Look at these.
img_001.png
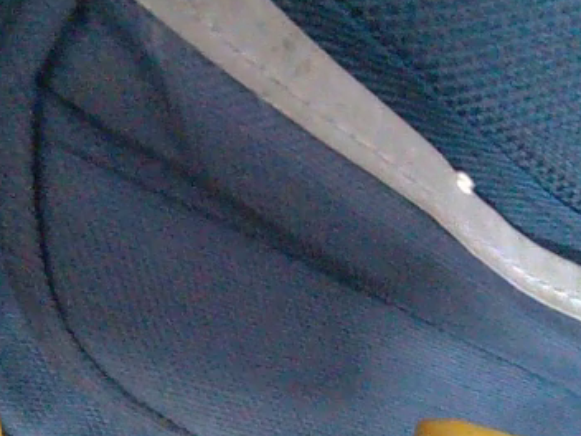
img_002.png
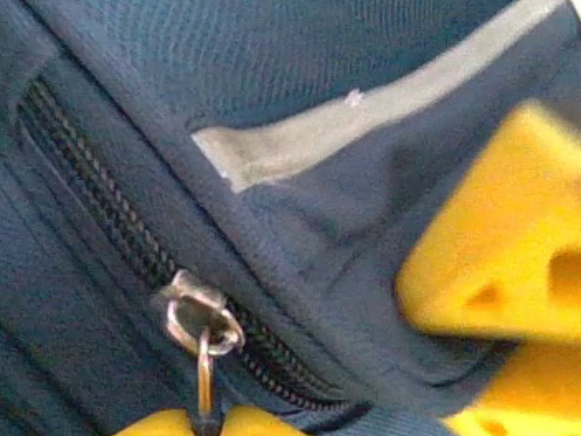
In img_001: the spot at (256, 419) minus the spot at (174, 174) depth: 2.0 cm
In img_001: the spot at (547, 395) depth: 13.2 cm
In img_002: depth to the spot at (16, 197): 11.3 cm
